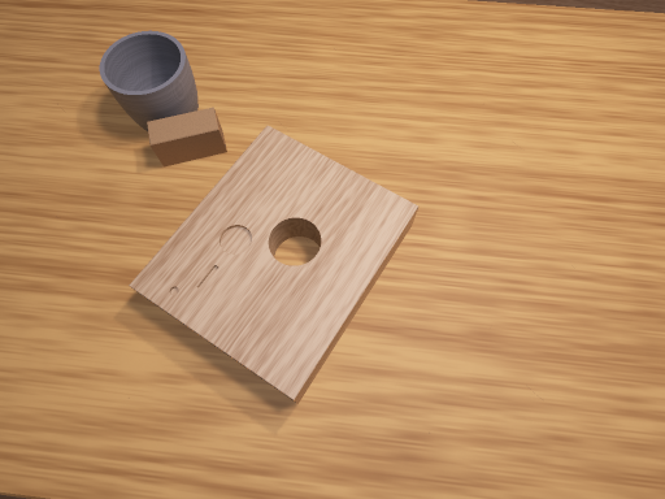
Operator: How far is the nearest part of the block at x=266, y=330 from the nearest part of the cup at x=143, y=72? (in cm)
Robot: 8.8cm.
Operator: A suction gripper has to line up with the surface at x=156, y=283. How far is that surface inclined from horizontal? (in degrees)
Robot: 0°.
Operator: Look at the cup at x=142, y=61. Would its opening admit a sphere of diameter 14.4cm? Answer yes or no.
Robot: No.
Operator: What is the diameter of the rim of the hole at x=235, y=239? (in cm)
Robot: 2.8cm.
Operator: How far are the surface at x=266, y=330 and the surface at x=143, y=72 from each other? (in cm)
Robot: 32.0cm.
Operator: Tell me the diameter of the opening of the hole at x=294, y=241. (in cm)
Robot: 4.5cm.
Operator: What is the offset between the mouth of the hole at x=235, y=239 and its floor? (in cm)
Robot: 0.4cm.
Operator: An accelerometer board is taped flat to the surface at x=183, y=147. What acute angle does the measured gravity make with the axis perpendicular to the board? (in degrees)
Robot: 90°.
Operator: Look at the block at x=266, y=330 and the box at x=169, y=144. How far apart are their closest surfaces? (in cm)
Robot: 3.7cm.
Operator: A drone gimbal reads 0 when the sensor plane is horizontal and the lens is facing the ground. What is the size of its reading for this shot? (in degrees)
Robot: 23°.
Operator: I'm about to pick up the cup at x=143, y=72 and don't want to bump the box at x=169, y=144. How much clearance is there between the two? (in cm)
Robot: 0.5cm.
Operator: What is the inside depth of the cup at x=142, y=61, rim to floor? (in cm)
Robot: 6.5cm.
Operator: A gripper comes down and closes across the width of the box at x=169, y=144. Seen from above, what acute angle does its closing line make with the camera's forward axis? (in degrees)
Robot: 16°.
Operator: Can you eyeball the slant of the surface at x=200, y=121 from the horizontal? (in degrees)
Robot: 0°.
